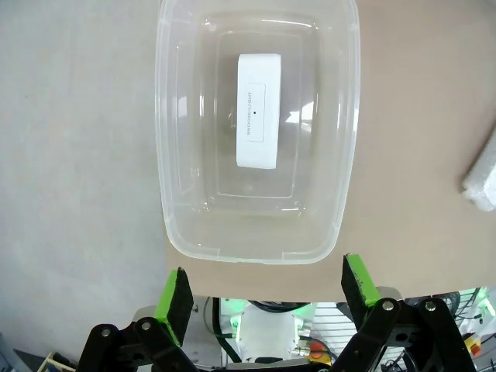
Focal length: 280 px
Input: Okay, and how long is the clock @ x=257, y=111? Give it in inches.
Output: approximately 5.3in
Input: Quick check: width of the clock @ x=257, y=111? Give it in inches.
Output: approximately 1.9in
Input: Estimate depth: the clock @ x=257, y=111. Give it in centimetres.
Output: approximately 30.7cm
